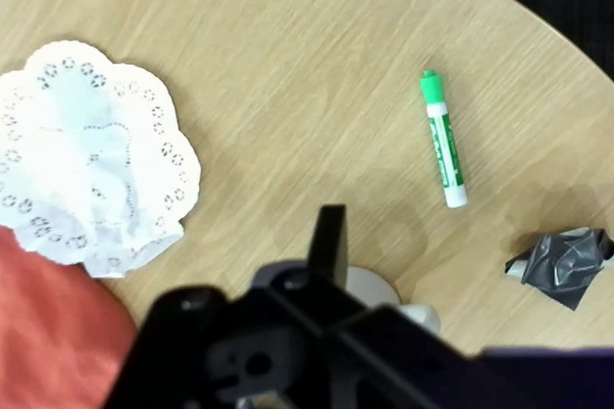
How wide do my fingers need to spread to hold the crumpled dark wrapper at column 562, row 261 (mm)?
61 mm
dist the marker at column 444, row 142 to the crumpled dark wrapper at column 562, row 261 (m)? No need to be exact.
0.15 m
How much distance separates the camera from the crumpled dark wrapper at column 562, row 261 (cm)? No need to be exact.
49 cm
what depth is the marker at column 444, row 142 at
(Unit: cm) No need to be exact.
47 cm
